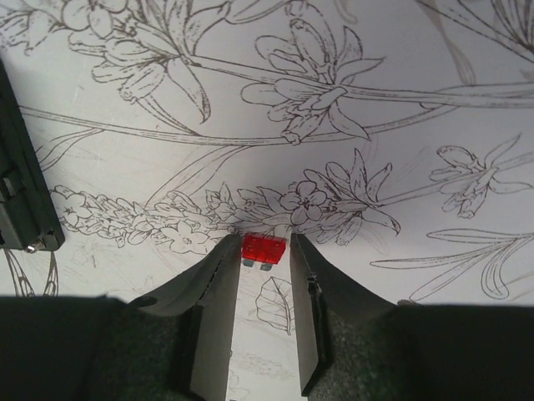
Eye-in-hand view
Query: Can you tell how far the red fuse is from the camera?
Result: Close to 15 centimetres.
